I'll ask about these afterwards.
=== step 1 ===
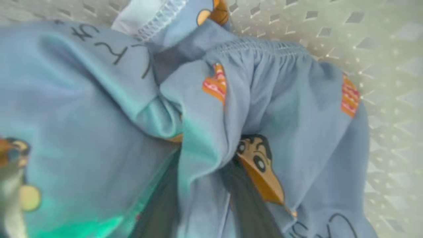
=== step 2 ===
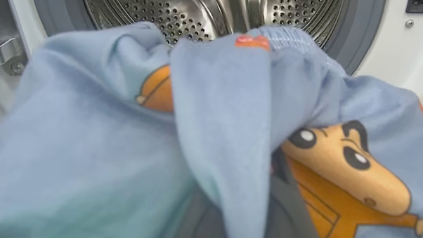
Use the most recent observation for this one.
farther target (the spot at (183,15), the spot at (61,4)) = The spot at (183,15).
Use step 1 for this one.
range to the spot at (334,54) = 0.14 metres.
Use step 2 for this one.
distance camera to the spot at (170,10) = 0.64 metres.
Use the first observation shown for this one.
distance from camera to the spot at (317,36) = 0.13 metres.
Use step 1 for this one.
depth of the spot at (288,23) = 0.13 metres.
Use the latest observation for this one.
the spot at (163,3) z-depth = 0.63 metres.
